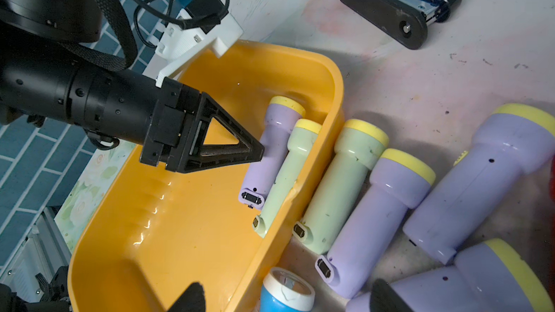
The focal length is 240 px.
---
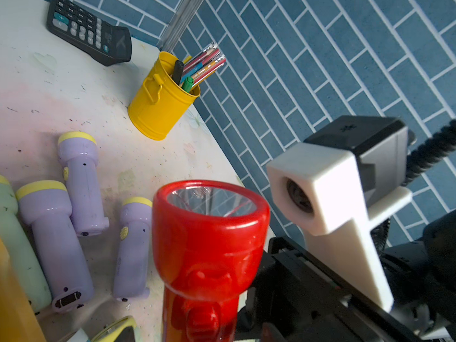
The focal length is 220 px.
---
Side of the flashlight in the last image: left.
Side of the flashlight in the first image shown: right.
